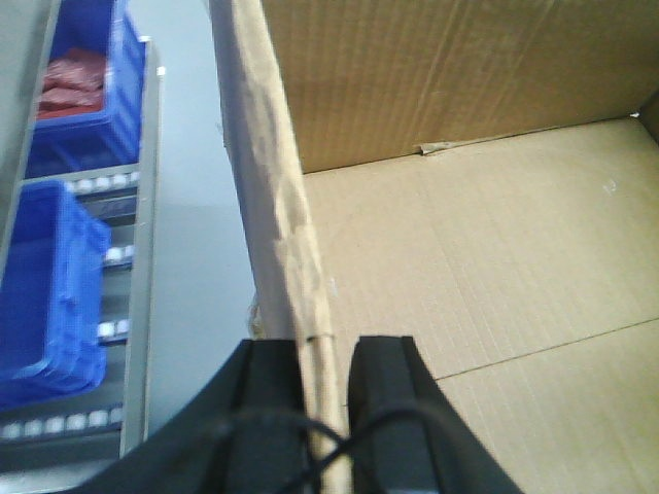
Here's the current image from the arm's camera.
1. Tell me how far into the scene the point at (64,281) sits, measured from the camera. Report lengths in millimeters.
It's 811 mm away.
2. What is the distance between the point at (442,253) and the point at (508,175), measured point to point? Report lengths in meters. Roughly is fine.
Best guess: 0.07 m.
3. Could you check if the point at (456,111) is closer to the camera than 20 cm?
no
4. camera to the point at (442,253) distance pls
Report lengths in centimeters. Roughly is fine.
I'd say 33 cm.
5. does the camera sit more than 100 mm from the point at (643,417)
yes
